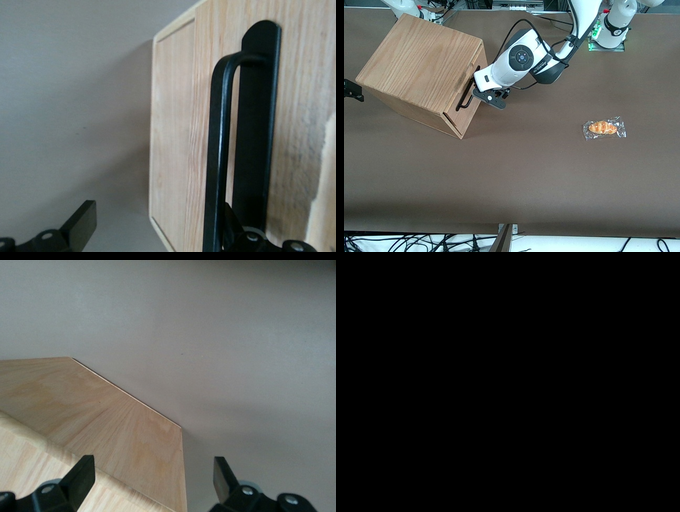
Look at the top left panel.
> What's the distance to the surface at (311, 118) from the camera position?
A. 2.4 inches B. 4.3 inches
B
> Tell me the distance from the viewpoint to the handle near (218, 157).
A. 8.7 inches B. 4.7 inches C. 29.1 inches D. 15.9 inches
B
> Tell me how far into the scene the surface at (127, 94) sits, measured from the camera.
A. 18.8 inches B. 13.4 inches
B
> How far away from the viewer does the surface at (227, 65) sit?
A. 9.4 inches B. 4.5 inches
B
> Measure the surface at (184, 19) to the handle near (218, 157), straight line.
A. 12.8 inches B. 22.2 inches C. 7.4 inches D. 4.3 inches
C
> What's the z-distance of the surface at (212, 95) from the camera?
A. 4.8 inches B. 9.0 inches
A
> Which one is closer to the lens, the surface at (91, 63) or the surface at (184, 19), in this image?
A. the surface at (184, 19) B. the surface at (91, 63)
A
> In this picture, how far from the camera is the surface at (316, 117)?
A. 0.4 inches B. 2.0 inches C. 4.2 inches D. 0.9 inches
C
